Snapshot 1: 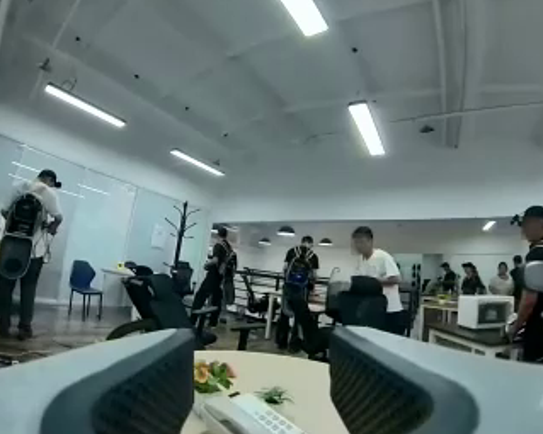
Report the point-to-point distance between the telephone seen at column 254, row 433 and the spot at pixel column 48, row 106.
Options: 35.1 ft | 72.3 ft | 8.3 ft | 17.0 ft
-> 17.0 ft
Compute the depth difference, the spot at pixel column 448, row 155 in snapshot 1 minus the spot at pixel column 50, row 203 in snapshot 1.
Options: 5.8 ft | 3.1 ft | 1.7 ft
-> 5.8 ft
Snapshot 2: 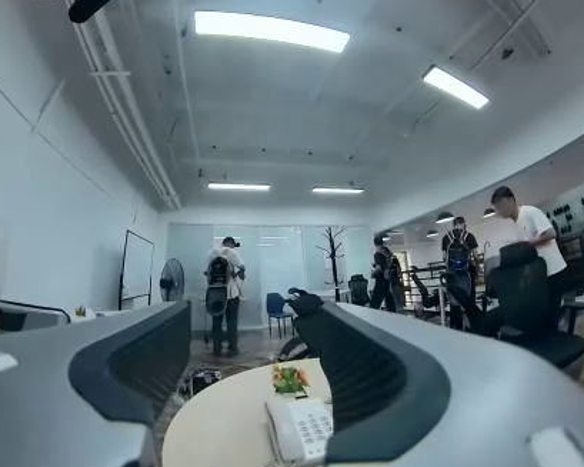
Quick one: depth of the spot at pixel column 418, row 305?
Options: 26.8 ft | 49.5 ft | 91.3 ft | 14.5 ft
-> 14.5 ft
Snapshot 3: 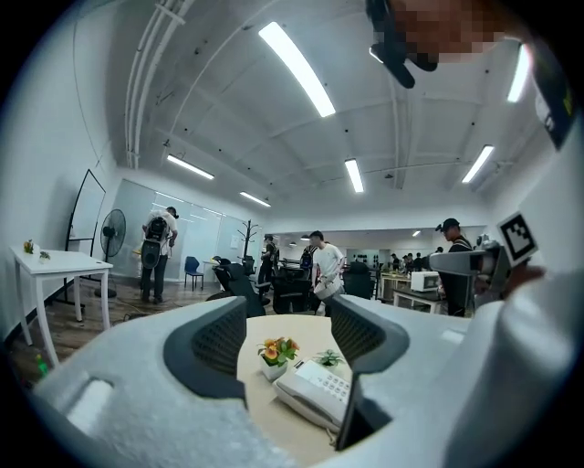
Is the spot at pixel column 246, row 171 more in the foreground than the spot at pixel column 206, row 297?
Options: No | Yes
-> No
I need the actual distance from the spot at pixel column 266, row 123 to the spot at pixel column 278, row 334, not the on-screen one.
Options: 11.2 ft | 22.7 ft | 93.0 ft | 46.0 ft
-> 11.2 ft
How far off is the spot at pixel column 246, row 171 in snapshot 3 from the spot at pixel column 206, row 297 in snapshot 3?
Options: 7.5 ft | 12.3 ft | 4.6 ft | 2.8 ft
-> 12.3 ft
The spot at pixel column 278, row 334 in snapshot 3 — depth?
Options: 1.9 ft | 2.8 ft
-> 1.9 ft
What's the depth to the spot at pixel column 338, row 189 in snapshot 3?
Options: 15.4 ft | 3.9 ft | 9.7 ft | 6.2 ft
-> 15.4 ft
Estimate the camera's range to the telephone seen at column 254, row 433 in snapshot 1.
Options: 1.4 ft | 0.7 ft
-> 1.4 ft
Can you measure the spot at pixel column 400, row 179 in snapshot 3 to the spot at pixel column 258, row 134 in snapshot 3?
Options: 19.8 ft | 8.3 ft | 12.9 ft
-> 12.9 ft
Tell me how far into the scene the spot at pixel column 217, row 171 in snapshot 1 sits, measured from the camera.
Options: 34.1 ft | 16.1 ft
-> 16.1 ft
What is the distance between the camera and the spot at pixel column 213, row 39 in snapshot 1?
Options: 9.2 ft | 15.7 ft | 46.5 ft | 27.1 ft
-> 9.2 ft
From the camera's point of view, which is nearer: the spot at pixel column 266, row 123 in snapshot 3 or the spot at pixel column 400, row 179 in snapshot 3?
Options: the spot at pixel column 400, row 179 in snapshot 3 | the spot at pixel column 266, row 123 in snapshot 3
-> the spot at pixel column 266, row 123 in snapshot 3
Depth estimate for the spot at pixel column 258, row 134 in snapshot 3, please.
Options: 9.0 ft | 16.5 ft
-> 9.0 ft
